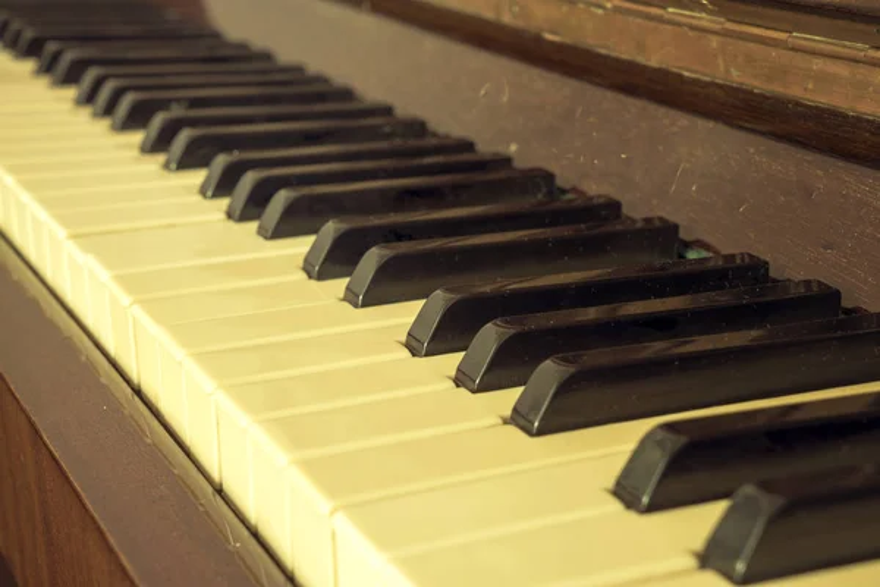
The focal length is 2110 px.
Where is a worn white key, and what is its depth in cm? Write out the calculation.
Pixel: (474, 509)
Endpoints: (336, 542), (621, 468)
Size in the image = √((621 - 336)² + (542 - 468)²) = 294 px
Actual size ≈ 4.5 cm
Distance from the camera = focal length × actual size / size in the image = 2110 × 4.5 / 294 = 32.3 cm
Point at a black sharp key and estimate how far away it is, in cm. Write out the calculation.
Pixel: (634, 326)
Endpoints: (461, 361), (836, 291)
Size in the image = √((836 - 461)² + (361 - 291)²) = 381 px
Actual size ≈ 6.9 cm
Distance from the camera = focal length × actual size / size in the image = 2110 × 6.9 / 381 = 38.2 cm
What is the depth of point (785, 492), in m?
0.312
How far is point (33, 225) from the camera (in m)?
0.493
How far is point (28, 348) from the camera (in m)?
0.448
